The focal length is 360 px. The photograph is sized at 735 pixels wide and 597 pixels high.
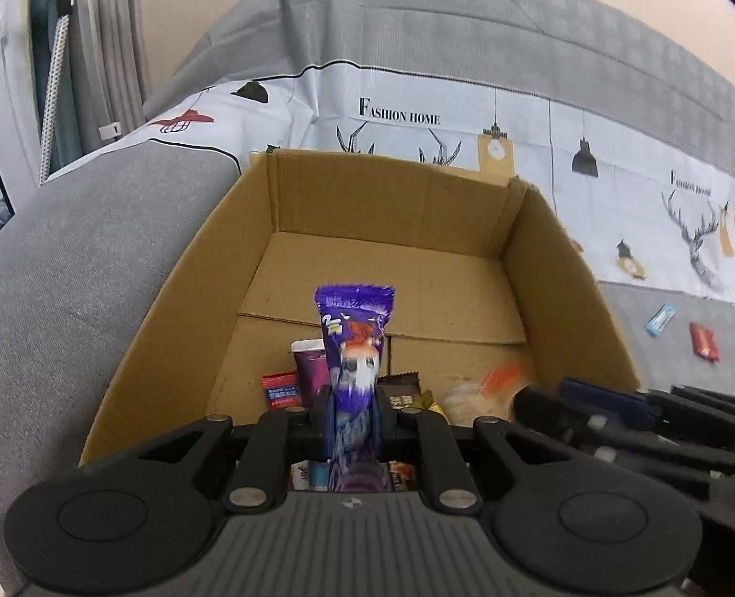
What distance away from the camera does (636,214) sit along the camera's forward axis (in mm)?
487

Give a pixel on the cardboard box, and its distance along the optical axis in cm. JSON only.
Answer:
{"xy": [172, 293], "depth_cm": 19.0}

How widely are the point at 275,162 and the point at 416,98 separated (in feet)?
0.913

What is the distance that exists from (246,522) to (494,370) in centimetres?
27.4

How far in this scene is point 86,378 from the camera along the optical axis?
5.36 inches

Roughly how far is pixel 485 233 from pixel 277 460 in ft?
1.169

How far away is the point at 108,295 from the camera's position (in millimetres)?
165

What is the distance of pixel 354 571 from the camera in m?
0.042

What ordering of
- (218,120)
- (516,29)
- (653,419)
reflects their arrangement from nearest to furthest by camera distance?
(653,419)
(218,120)
(516,29)

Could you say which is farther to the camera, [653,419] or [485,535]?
[653,419]

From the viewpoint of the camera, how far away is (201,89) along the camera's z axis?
49.0 cm

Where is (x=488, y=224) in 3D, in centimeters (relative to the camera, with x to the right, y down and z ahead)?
(13.1, -8.0, 36.8)

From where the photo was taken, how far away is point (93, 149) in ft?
1.719

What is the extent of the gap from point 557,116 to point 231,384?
603 mm

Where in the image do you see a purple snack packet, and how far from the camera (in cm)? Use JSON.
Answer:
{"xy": [357, 332], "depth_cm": 15.3}

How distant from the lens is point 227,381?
25.7 centimetres

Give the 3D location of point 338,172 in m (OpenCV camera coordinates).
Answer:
(-0.028, -0.127, 0.344)

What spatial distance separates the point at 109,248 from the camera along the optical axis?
182mm
